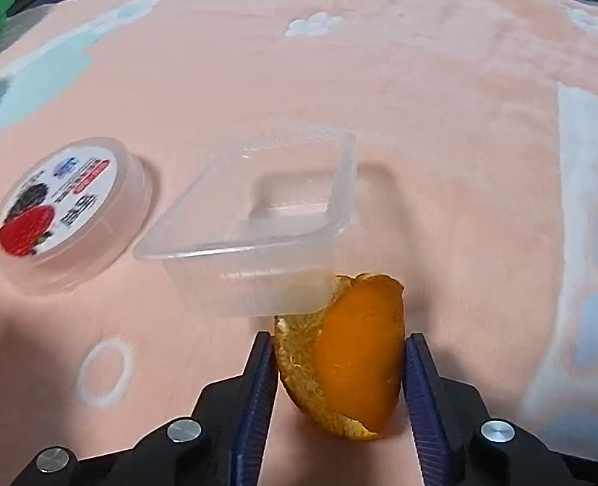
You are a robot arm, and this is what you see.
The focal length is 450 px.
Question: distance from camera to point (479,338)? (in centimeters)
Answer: 13.4

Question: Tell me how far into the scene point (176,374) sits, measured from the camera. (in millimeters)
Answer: 146

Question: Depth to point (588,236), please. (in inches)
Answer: 5.9

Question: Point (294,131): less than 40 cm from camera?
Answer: Yes

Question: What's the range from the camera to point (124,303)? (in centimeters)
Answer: 16.9

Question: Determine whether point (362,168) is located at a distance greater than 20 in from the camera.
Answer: No

